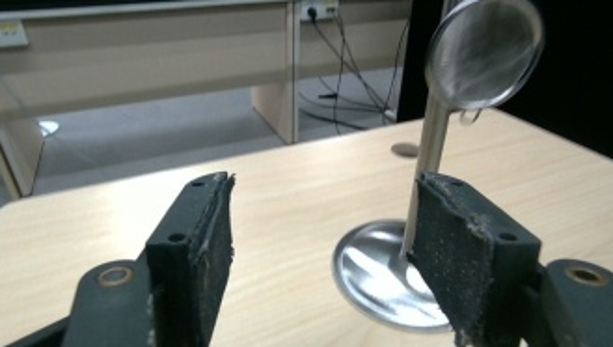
Depth comparison of pixel (25,209) and pixel (280,114): the farther is pixel (280,114).
Pixel (254,256) and pixel (280,114) sit about one hundred sixty-nine centimetres from each other.
Pixel (345,69) appears at a camera distance of one hundred ninety-three centimetres.
Pixel (362,40) lies at roughly one hundred eighty-seven centimetres from the camera.
The camera is separated from pixel (103,247) by forty-three centimetres.
The z-distance from the camera to pixel (0,221) is forty-five centimetres.
Relative to the camera, pixel (254,256) sits at a depth of forty-three centimetres.
